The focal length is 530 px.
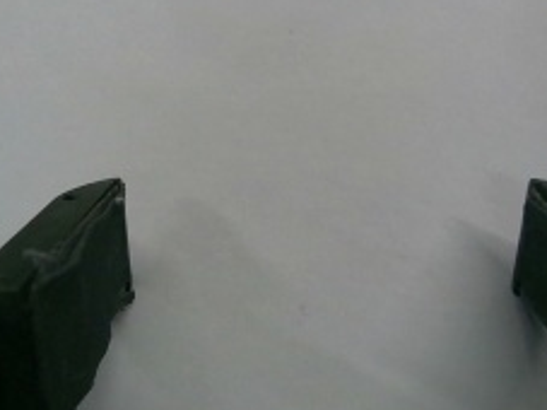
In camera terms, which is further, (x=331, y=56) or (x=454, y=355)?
(x=331, y=56)

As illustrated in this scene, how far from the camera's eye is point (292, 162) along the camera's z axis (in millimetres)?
118

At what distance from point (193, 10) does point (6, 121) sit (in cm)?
5.6

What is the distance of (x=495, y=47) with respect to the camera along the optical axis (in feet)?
0.438

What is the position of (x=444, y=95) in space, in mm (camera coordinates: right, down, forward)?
(42, -27, 126)

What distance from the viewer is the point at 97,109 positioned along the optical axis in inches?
4.93

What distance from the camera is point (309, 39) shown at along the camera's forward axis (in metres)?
0.134

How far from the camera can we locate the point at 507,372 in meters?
0.098

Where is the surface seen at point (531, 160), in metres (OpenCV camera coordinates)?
(0.059, -0.010, 0.118)

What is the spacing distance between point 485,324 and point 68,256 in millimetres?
77

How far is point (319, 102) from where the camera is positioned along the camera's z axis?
0.412 ft

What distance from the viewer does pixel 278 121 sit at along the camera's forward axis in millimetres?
123

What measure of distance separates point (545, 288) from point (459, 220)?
0.032 meters

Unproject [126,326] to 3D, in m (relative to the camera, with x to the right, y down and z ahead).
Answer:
(-0.028, 0.023, 0.102)

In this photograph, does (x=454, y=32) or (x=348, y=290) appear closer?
(x=348, y=290)

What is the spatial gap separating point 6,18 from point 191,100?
0.059 meters

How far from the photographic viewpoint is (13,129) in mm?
123

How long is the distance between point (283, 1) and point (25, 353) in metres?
0.112

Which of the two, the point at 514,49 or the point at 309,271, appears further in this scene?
the point at 514,49

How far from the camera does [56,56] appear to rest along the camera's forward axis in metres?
0.133

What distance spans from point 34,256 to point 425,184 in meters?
0.081
